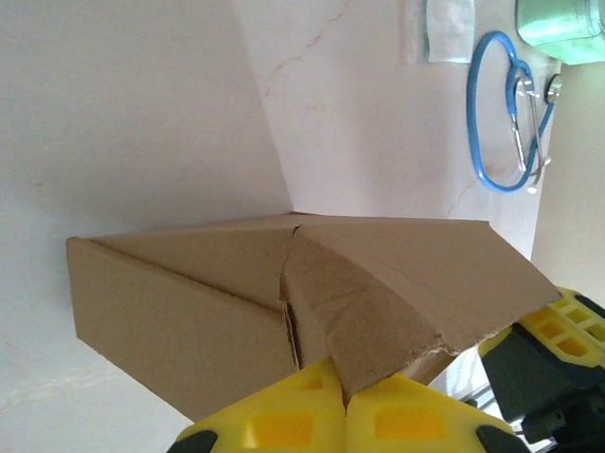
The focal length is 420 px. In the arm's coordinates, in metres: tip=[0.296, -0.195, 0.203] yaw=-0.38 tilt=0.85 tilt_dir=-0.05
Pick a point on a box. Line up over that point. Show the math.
Box: at (181, 305)
Going straight down, the gripper lands at: (276, 348)
Gap right in the picture ≈ -0.005 m
Gap up in the picture ≈ 0.002 m
Picture right, in the arm's axes = (cos(yaw), sin(yaw)) = (cos(-0.38), sin(-0.38)) = (0.929, -0.371)
Picture up, in the arm's axes = (-sin(yaw), cos(yaw)) = (0.371, 0.929)
Move = gap right × picture right + gap up × picture up = -0.005 × (0.929, -0.371) + 0.002 × (0.371, 0.929) = (-0.004, 0.004) m
Target = tip + move = (0.296, -0.195) + (-0.004, 0.004) = (0.292, -0.191) m
Distance to move = √((-0.004)² + 0.004²) = 0.006 m
Already lined up (within 0.02 m)? 0.006 < 0.02, so yes
